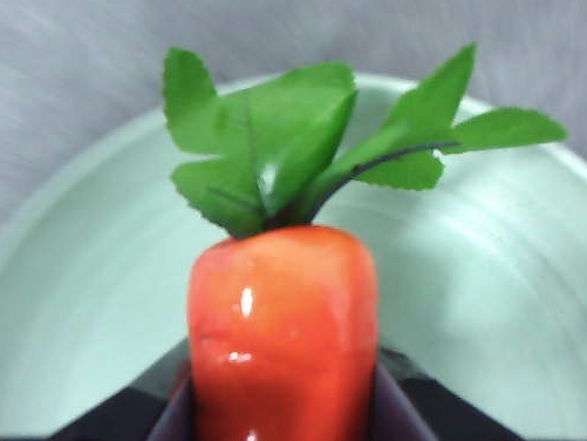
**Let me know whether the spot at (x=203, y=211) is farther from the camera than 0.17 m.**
no

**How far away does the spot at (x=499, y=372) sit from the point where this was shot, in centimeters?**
14.0 cm, roughly.

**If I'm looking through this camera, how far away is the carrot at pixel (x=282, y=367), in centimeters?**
The camera is 9.2 cm from the carrot at pixel (x=282, y=367).

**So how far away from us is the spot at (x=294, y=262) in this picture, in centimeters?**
Somewhere near 9.8 cm.

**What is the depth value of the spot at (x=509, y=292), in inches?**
The spot at (x=509, y=292) sits about 5.8 in away.

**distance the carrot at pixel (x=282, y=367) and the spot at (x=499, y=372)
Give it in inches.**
Best guess: 3.0 in.

